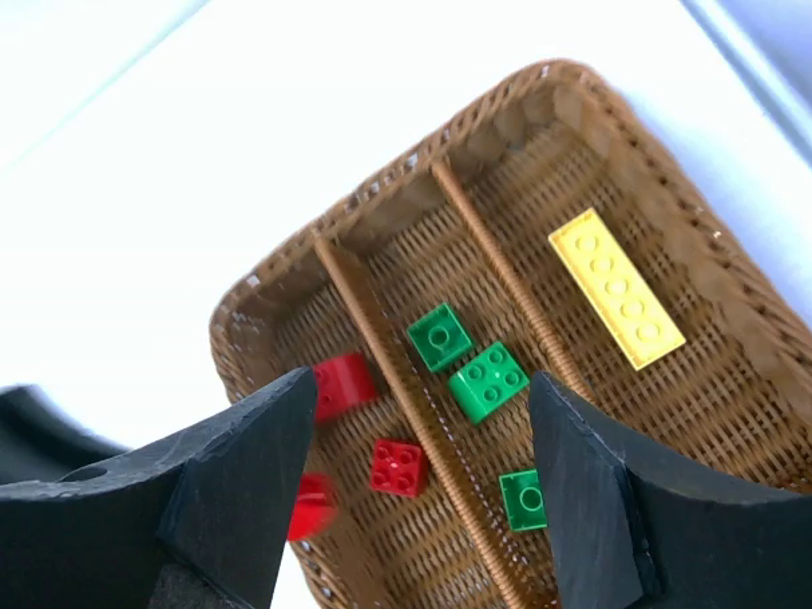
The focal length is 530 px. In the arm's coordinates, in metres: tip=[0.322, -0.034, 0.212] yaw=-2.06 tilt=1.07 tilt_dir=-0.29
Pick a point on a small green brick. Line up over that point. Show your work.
Small green brick: pixel (438, 335)
Where the gripper would land: (539, 393)
Gap right in the image ≈ -0.060 m
Gap up in the image ≈ 0.037 m
Image right, in the arm's axes = (cos(yaw), sin(yaw)) = (cos(-2.06), sin(-2.06)) = (-0.470, -0.883)
Image up, in the arm's axes = (-sin(yaw), cos(yaw)) = (0.883, -0.470)
Move = gap right × image right + gap up × image up = -0.060 × (-0.470, -0.883) + 0.037 × (0.883, -0.470) = (0.061, 0.036) m
New position = tip + move = (0.322, -0.034) + (0.061, 0.036) = (0.383, 0.002) m
Length of the move = √(0.061² + 0.036²) = 0.071 m
Lined up already (within 0.02 m)? 0.071 ≥ 0.02, so no
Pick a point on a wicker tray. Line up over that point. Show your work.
Wicker tray: pixel (751, 400)
Where the gripper would land: (539, 393)
Gap right in the image ≈ 0.117 m
Gap up in the image ≈ -0.005 m
Image right, in the arm's axes = (cos(yaw), sin(yaw)) = (cos(-2.06), sin(-2.06)) = (-0.470, -0.883)
Image up, in the arm's axes = (-sin(yaw), cos(yaw)) = (0.883, -0.470)
Move = gap right × image right + gap up × image up = 0.117 × (-0.470, -0.883) + (-0.005) × (0.883, -0.470) = (-0.059, -0.101) m
New position = tip + move = (0.322, -0.034) + (-0.059, -0.101) = (0.263, -0.135) m
Length of the move = √((-0.059)² + (-0.101)²) = 0.117 m
Lined up already (within 0.02 m)? 0.117 ≥ 0.02, so no
